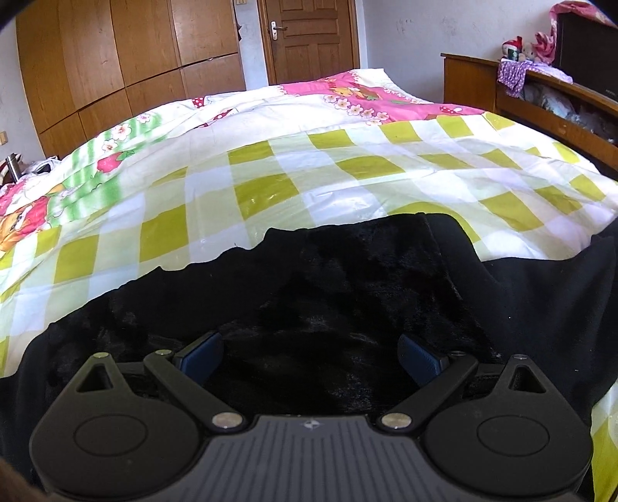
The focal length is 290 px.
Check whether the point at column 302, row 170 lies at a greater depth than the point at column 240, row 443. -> Yes
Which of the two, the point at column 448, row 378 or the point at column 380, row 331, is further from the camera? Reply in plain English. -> As for the point at column 448, row 378 and the point at column 380, row 331, the farther away is the point at column 380, row 331.
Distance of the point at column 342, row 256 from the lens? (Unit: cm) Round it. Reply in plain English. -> From where the picture was taken, the point at column 342, row 256 is about 19 cm away.
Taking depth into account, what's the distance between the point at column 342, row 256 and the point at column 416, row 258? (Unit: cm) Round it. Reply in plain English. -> The distance separating the point at column 342, row 256 and the point at column 416, row 258 is roughly 5 cm.
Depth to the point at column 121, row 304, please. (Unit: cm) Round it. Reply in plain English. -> In camera coordinates, the point at column 121, row 304 has a depth of 19 cm.
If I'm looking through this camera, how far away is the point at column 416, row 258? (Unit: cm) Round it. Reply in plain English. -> From where the picture was taken, the point at column 416, row 258 is about 17 cm away.
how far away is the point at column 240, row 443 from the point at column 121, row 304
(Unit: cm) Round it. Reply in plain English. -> The segment joining the point at column 121, row 304 and the point at column 240, row 443 has a length of 19 cm.
